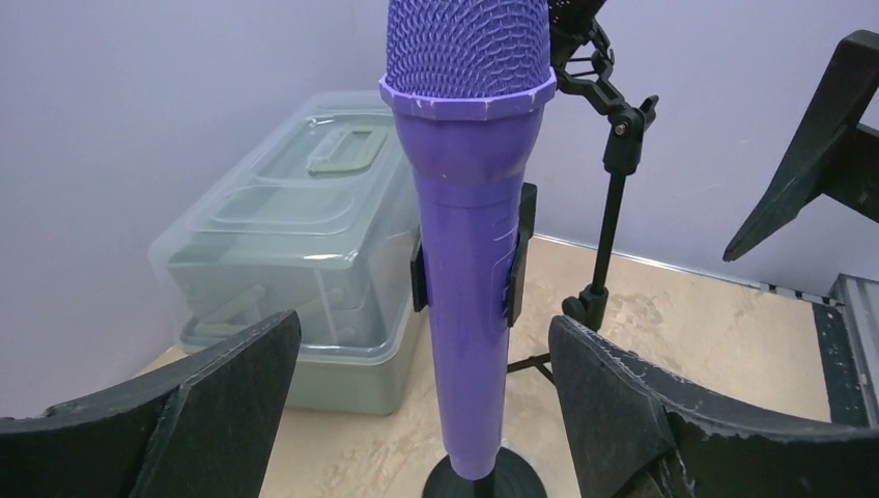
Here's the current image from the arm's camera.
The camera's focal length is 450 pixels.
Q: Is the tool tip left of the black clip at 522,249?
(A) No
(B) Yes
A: (B) Yes
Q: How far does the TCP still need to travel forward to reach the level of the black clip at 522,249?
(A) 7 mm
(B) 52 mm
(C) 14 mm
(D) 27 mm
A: (D) 27 mm
